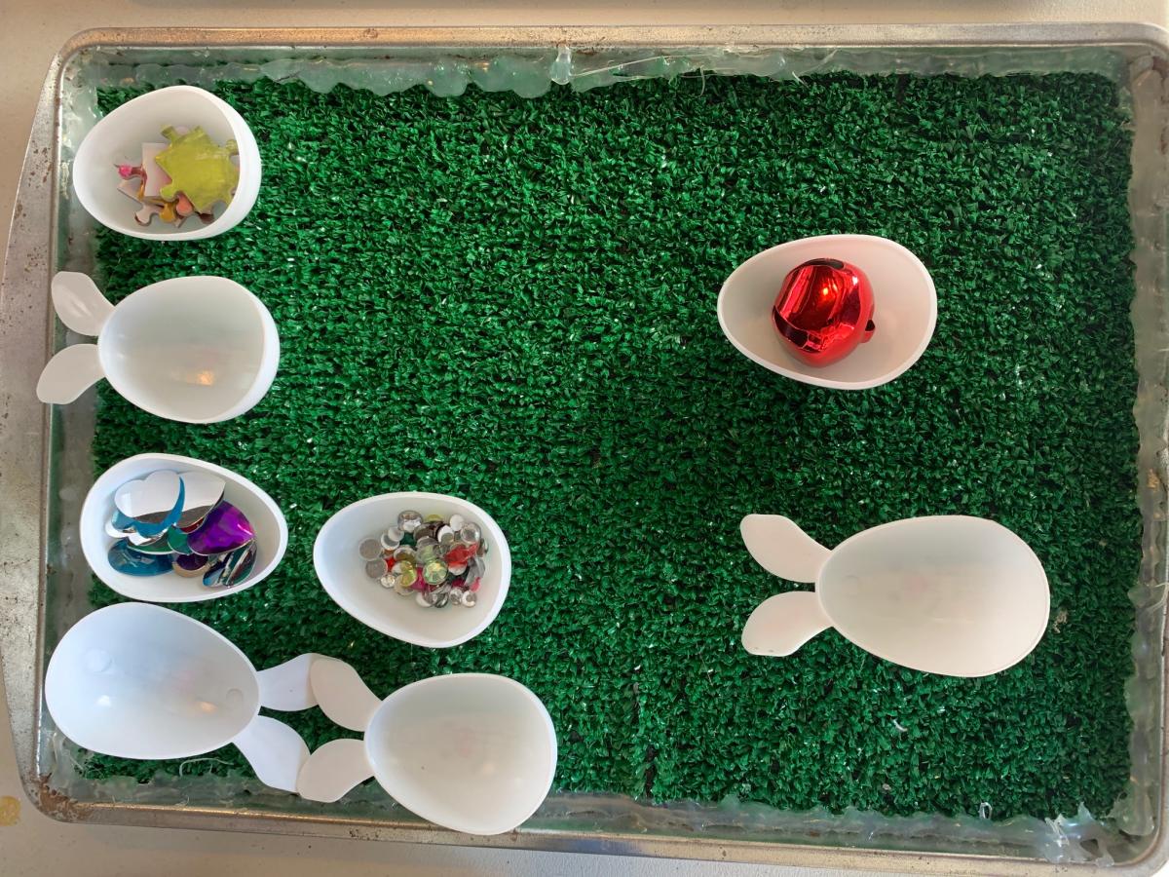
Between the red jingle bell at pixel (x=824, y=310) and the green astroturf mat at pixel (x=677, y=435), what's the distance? ~6.5 cm
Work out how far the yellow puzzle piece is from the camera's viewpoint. ~32.1 cm
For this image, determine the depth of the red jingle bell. ~29.0 cm
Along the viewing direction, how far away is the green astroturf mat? ~32.3 cm
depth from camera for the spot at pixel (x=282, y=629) ~32.6 cm
